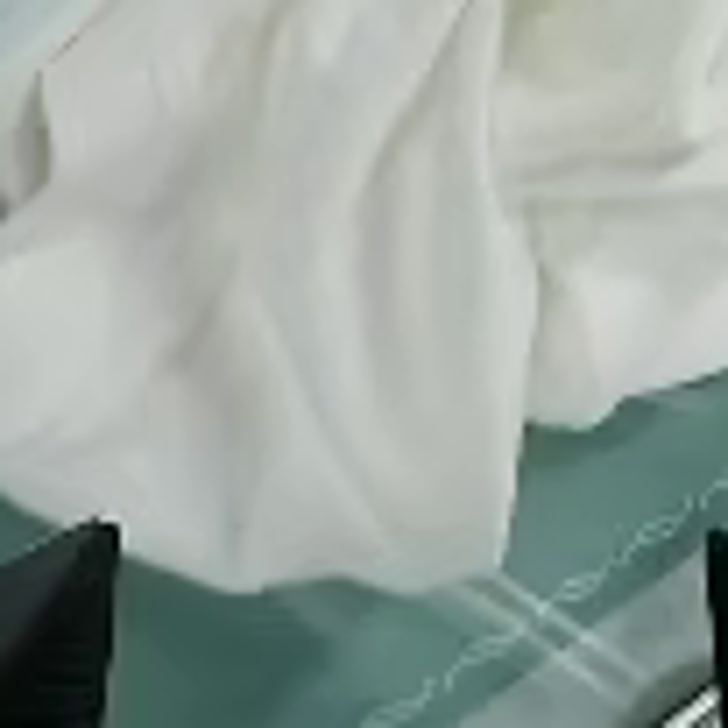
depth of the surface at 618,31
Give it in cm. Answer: 42.5
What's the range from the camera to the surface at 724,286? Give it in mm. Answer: 479
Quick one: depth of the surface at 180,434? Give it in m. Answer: 0.398
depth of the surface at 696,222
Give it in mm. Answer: 470
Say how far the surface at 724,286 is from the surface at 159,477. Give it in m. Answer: 0.177
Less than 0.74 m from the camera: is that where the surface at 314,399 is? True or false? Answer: True.
